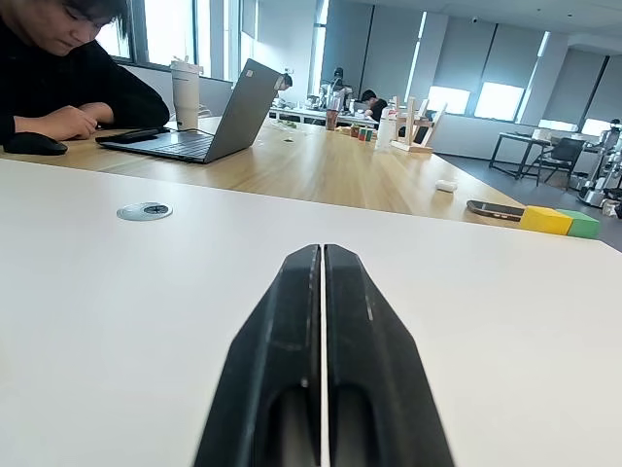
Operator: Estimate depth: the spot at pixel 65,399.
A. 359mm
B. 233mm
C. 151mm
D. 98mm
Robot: C
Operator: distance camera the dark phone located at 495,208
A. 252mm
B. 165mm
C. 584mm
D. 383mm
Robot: C
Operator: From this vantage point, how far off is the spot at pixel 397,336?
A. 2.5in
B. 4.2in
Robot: A
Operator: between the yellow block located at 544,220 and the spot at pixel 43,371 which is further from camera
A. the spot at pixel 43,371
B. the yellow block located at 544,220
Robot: B
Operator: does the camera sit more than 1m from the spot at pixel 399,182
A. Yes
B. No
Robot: B
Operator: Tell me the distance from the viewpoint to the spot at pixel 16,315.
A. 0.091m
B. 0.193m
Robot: B
